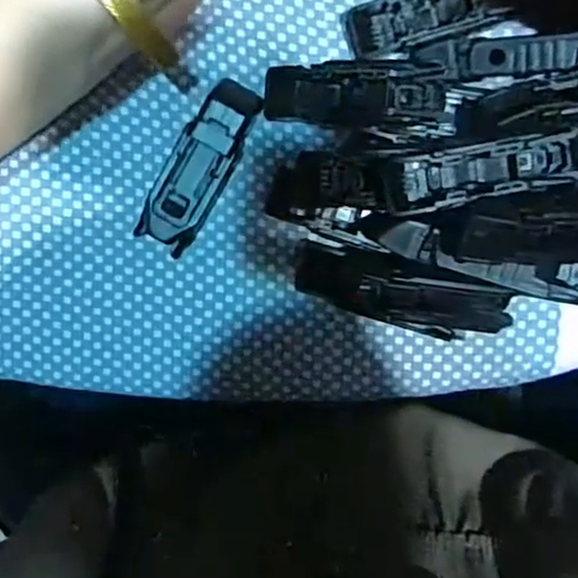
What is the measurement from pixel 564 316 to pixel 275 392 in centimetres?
11.7

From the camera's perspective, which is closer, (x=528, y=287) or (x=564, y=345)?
(x=528, y=287)

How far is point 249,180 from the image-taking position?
0.262 m

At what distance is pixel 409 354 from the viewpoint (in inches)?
10.64

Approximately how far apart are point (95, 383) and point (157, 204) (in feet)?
0.255

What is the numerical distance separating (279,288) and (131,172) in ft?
0.236

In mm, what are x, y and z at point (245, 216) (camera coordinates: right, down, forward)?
(-17, -28, 264)

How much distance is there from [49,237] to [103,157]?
0.037 metres

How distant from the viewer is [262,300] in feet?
0.877

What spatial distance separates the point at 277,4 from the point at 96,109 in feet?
0.257

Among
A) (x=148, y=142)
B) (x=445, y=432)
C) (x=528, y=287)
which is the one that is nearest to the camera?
(x=528, y=287)

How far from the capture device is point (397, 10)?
24.9 centimetres

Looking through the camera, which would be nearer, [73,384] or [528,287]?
[528,287]

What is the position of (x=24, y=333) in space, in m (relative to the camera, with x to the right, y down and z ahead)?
(-0.104, 0.017, 0.270)

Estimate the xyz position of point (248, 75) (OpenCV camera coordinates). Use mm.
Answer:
(-15, -80, 257)

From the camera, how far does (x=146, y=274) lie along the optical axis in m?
0.266

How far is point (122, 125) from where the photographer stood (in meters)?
0.259

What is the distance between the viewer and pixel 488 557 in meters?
0.280

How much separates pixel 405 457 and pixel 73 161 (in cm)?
19.1

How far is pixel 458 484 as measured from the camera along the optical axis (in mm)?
307

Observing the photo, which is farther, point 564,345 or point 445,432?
point 445,432

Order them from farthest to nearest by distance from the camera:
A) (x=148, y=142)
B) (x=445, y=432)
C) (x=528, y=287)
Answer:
(x=445, y=432) > (x=148, y=142) > (x=528, y=287)

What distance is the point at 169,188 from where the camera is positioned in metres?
0.250
